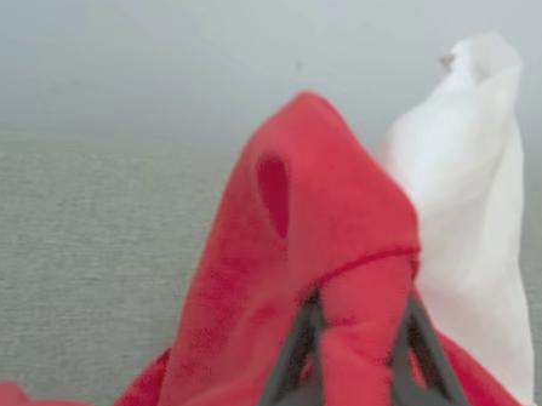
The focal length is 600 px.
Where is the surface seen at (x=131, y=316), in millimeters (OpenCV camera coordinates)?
(-46, 38, 203)

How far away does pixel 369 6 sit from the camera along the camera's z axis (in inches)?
18.56

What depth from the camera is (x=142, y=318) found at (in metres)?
0.204

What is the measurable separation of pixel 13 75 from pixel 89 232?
0.307 metres

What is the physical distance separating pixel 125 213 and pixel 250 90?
30.3 centimetres

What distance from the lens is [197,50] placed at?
0.486 m

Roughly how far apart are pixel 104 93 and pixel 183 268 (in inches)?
12.69

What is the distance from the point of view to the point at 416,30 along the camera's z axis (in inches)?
19.45

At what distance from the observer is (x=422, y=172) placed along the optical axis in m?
0.119

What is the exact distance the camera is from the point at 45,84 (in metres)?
0.494

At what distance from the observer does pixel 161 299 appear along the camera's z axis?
211mm

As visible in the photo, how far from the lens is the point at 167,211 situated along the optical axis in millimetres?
246

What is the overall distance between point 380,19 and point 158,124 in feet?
0.694

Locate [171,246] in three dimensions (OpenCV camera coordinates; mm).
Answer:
(-37, 17, 231)

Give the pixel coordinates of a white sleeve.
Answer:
[468, 166]
